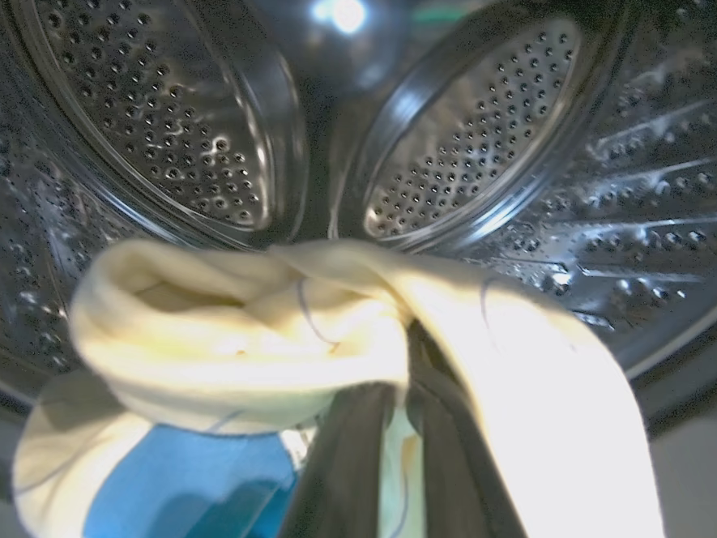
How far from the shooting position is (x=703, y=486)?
13.0 cm

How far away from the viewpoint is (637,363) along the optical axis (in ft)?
0.56

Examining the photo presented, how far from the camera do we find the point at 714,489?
12.7 centimetres

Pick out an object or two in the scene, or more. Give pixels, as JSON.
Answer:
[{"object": "dim drum", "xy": [152, 101]}]

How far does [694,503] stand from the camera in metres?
0.13
